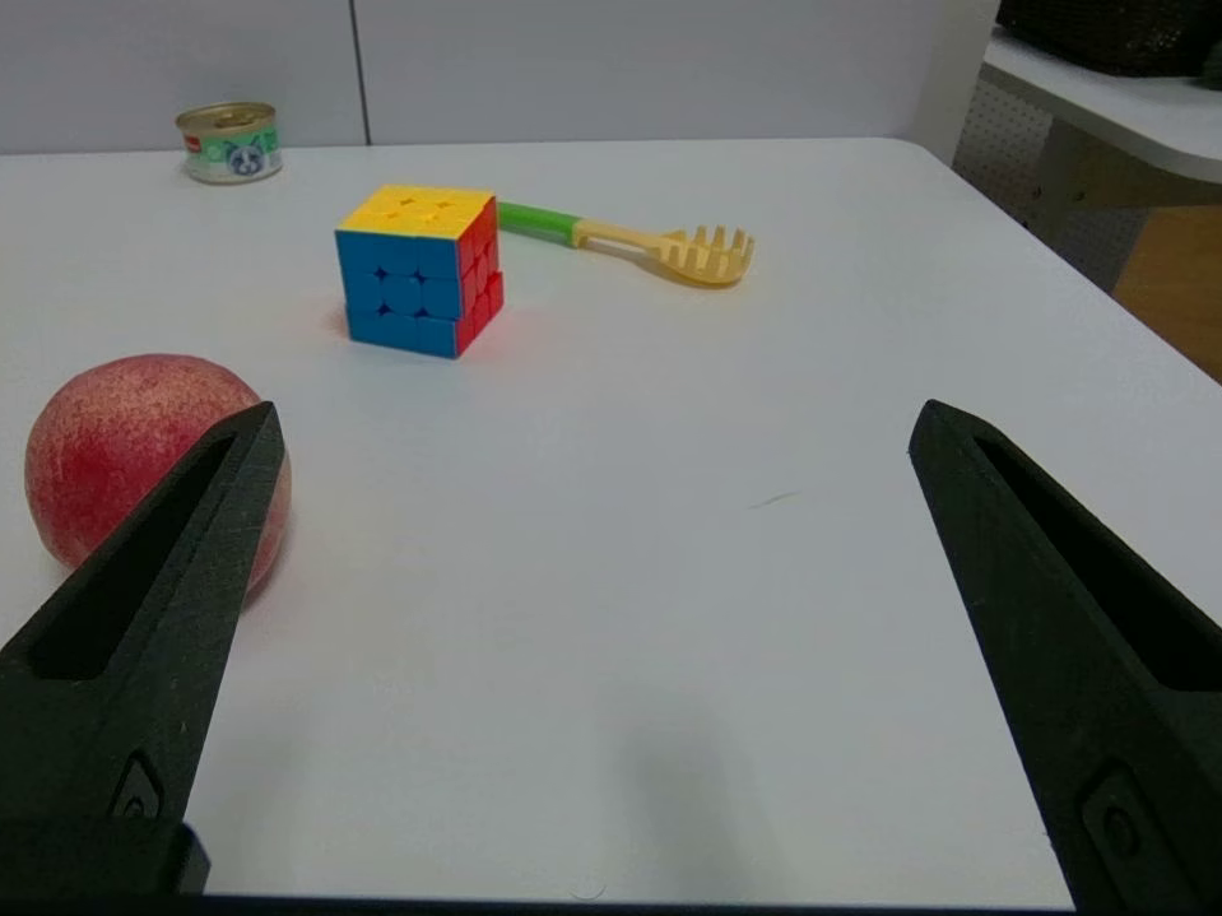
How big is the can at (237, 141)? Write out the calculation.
Real span ≈ 5.9 cm
Edges: (186, 149), (277, 136)
Span in the image = √((277 − 186)² + (149 − 136)²) = 92 px
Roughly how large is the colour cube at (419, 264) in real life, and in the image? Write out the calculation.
Real span ≈ 7.3 cm
Edges: (419, 187), (419, 352)
Span in the image = 352 − 187 = 165 px
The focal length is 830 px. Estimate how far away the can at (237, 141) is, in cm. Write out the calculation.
Distance from the camera = focal length × real span ÷ span in the image = 830 × 5.9 ÷ 92 = 53.2 cm
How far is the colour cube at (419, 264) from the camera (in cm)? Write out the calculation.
Distance from the camera = focal length × real span ÷ span in the image = 830 × 7.3 ÷ 165 = 36.7 cm
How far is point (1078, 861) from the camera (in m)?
0.079
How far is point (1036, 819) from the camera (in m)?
0.192
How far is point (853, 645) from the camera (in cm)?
23.6
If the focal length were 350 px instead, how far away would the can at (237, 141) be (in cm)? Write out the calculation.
Distance from the camera = focal length × real span ÷ span in the image = 350 × 5.9 ÷ 92 = 22.4 cm
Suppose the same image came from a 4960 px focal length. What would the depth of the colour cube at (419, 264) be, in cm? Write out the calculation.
Distance from the camera = focal length × real span ÷ span in the image = 4960 × 7.3 ÷ 165 = 219.4 cm
